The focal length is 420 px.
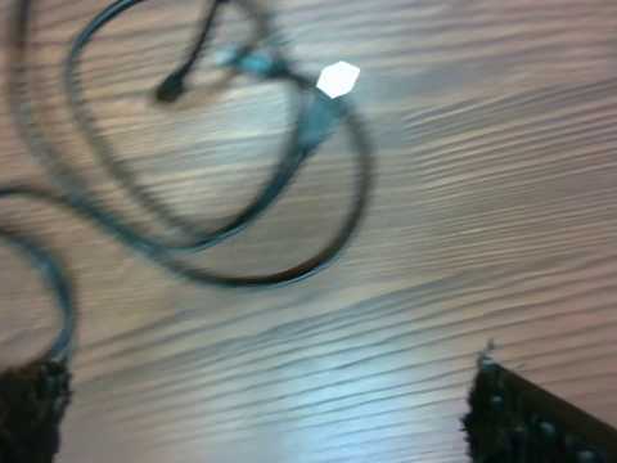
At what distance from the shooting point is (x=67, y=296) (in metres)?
0.236

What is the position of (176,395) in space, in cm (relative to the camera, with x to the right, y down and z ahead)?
(-8.1, 10.0, 24.9)

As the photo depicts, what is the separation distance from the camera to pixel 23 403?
0.239ft

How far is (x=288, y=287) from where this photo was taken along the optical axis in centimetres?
23.8

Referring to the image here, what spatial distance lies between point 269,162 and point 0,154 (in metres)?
0.153

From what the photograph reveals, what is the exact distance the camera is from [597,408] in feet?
0.839

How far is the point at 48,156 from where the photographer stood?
0.725 ft

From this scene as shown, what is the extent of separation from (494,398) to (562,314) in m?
0.185

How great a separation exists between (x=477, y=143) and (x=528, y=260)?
7.1 cm

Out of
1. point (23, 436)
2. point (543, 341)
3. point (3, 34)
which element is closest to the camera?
point (23, 436)

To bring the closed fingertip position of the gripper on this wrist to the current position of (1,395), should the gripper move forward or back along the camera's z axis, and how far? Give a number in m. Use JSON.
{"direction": "back", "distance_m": 0.027}

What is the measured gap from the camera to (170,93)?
0.711 ft

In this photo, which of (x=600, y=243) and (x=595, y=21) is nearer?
(x=595, y=21)

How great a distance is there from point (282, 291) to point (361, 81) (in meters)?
0.121

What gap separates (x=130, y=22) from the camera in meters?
0.210

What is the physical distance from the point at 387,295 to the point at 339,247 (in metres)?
0.039

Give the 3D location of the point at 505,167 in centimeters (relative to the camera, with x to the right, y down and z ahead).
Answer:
(10.4, -3.4, 22.9)

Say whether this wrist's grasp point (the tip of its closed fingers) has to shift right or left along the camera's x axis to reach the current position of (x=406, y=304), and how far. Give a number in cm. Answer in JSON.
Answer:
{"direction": "right", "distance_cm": 6.3}

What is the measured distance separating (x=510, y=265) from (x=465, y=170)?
59 mm

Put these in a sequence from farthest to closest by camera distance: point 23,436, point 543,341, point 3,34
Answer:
1. point 543,341
2. point 3,34
3. point 23,436

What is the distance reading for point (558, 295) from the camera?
0.795ft

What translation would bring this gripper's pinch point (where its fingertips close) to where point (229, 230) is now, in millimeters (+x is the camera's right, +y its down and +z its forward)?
(-36, -35, 136)

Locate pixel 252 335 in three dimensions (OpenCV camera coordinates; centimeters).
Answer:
(-3.3, 6.1, 24.3)

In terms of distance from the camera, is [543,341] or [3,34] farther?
[543,341]

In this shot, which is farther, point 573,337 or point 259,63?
point 573,337

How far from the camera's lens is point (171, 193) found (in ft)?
0.744

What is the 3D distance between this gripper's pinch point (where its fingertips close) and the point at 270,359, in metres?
0.158
